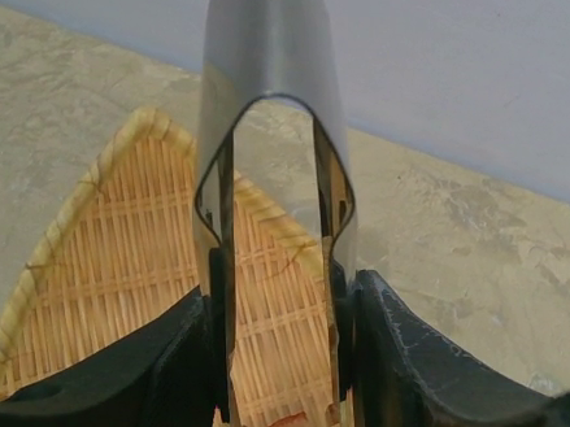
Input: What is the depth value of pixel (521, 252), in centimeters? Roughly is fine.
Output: Approx. 39 centimeters
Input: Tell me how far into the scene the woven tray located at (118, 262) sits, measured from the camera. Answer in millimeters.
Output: Approx. 306 millimeters
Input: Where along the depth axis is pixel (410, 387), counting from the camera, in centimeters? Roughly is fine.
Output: Approx. 8 centimeters
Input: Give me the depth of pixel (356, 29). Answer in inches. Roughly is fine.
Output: Approx. 13 inches
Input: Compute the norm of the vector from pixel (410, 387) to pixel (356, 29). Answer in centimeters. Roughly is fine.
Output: Approx. 29 centimeters
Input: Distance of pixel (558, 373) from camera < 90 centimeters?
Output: Yes
